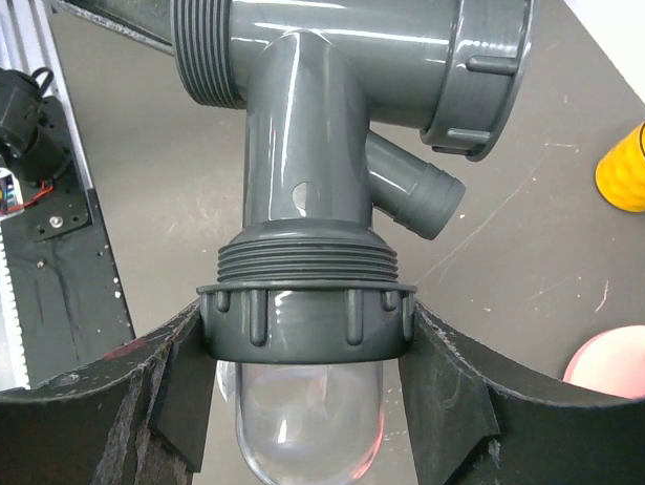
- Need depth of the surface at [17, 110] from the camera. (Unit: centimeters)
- 40.3 cm or so.
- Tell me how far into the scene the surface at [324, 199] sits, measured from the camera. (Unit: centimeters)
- Approximately 11.8 cm.
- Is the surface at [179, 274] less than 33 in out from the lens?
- Yes
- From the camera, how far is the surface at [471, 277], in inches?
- I'd say 18.6 in.
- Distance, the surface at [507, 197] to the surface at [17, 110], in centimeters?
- Around 54.3 cm, point to point.
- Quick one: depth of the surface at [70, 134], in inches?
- About 21.0 in.
